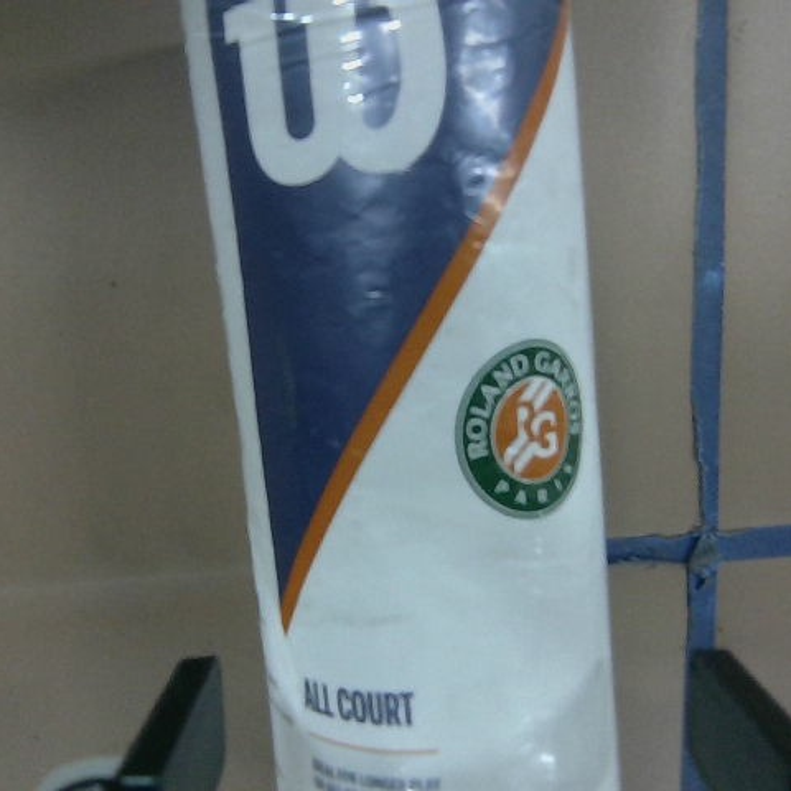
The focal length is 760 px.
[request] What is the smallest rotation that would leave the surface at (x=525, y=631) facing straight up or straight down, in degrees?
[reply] 4°
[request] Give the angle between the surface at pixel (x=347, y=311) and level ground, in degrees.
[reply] 16°
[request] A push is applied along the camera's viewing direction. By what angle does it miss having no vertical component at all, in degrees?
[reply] 76°
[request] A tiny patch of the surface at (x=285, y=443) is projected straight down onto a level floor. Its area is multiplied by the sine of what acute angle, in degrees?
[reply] 48°
